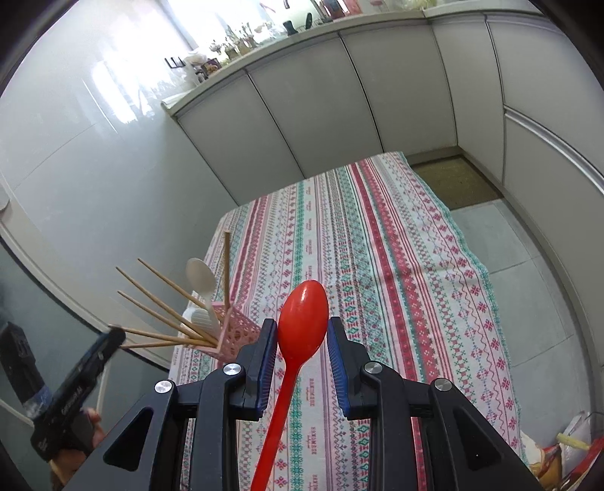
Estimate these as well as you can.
Looking at this photo, what's the depth of pixel (x=278, y=215)? Measure in cm. Tell me briefly.

Roughly 60.3 cm.

Give me the depth of pixel (x=261, y=77). Measure in cm. Tell me briefly.

Roughly 70.7 cm from the viewpoint.

Which of these is closer to the viewer: pixel (x=367, y=297) or pixel (x=439, y=156)? Tell me briefly.

Pixel (x=367, y=297), it seems.

